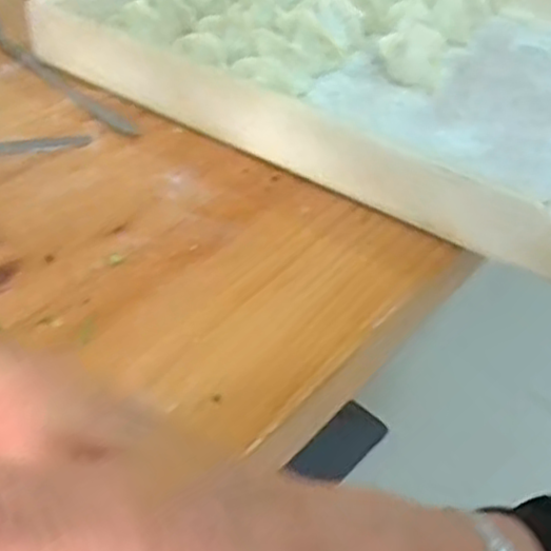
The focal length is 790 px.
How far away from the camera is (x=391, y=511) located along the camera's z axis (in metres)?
0.210

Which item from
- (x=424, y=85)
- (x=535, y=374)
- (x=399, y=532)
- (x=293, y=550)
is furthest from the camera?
(x=535, y=374)

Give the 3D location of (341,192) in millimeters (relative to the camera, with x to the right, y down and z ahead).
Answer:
(36, -45, 425)

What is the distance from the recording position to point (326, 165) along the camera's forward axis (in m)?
0.421

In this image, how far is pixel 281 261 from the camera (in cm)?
39.1

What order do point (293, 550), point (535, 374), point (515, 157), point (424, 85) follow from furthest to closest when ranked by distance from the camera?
point (535, 374)
point (424, 85)
point (515, 157)
point (293, 550)

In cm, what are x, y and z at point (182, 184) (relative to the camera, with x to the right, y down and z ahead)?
(-4.9, -4.8, 42.5)

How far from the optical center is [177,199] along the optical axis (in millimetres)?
415

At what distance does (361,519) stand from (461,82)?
377mm

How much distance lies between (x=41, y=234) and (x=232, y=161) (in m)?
0.112

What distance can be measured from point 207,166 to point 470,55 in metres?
0.217

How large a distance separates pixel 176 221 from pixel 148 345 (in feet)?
0.272

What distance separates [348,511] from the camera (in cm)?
20.1

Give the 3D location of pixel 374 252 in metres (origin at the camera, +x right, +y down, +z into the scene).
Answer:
(0.050, -0.012, 0.395)

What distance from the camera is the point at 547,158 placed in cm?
45.9

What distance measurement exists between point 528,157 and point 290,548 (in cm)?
34.4

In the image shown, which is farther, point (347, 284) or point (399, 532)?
point (347, 284)

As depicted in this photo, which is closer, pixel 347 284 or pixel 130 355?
pixel 130 355

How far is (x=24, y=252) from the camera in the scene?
1.247 ft

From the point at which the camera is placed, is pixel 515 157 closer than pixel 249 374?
No

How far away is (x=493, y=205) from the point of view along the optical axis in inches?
14.65

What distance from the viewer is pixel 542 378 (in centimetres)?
171.7

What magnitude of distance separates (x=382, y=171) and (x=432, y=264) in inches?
2.14
